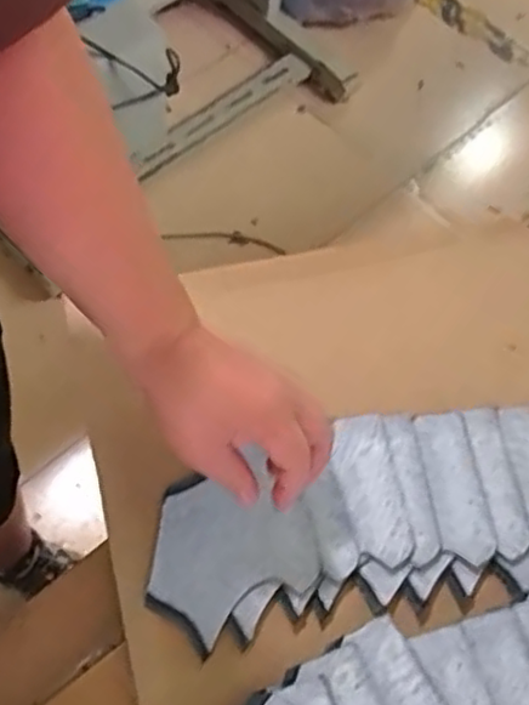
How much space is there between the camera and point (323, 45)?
1.750 m

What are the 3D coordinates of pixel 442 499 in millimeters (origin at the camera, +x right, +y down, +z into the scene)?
(118, 99, 535)

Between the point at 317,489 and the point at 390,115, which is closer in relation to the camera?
the point at 317,489

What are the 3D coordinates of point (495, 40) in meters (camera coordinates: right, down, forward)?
(0.526, -0.713, 1.879)

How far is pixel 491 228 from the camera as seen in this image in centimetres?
66.6

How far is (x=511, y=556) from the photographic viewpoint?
52.1cm

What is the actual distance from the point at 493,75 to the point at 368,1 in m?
0.332

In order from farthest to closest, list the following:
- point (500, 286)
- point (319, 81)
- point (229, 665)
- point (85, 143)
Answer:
point (319, 81), point (500, 286), point (229, 665), point (85, 143)

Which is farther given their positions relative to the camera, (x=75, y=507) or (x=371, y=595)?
(x=75, y=507)

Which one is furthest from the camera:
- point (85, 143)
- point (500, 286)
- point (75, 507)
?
point (75, 507)

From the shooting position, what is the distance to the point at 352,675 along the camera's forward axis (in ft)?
1.490

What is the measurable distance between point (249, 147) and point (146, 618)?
1369 millimetres

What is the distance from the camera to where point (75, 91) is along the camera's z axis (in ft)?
1.341

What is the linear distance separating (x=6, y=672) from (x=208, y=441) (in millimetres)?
192

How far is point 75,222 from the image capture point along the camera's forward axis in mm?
425

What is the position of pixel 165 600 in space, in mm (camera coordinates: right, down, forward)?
(-62, 154, 483)

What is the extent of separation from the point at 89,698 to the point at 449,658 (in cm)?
21.5

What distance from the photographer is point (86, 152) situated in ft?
1.358

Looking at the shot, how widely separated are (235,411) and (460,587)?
0.649 ft

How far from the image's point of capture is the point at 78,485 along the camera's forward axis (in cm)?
128.6

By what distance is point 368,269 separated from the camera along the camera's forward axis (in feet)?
2.058

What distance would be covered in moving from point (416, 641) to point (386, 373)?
0.217 m

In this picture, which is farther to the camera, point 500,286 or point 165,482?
point 500,286
